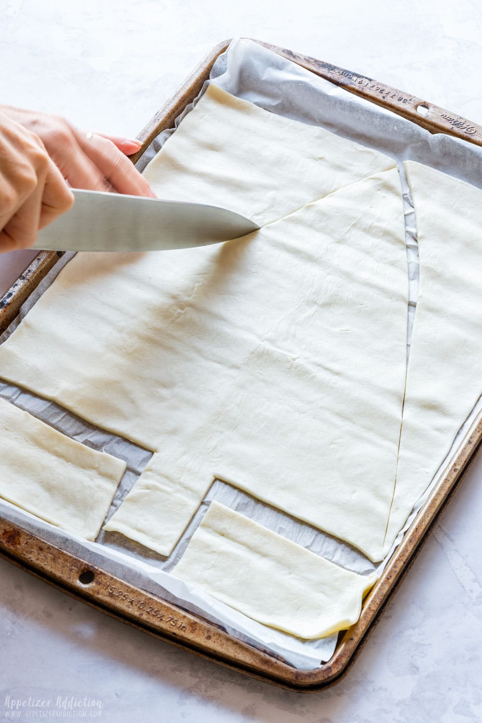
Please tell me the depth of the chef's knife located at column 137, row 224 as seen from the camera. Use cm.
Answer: The distance from the camera to the chef's knife located at column 137, row 224 is 66 cm.
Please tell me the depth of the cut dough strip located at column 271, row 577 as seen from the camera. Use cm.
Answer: The distance from the camera to the cut dough strip located at column 271, row 577 is 62 cm.
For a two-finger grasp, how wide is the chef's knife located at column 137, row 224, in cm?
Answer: Width-wise, the chef's knife located at column 137, row 224 comes in at 4 cm.
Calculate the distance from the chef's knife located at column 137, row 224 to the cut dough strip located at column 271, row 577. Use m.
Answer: The cut dough strip located at column 271, row 577 lies at a distance from the chef's knife located at column 137, row 224 of about 0.26 m.
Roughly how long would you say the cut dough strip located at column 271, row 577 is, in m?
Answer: The length of the cut dough strip located at column 271, row 577 is about 0.12 m.
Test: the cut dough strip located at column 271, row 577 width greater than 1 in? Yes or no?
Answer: Yes
